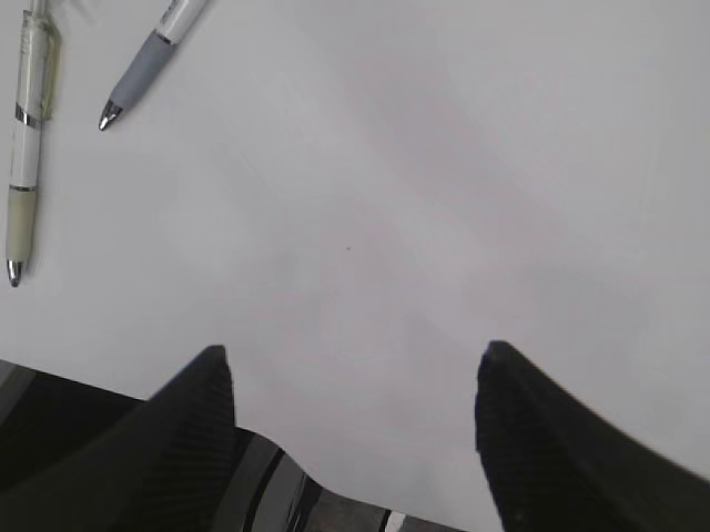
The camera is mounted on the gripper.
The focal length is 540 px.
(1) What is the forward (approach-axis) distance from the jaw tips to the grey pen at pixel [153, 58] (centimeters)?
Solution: 16.9 cm
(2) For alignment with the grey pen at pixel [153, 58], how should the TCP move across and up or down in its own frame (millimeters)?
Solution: left: 88 mm, then up: 47 mm
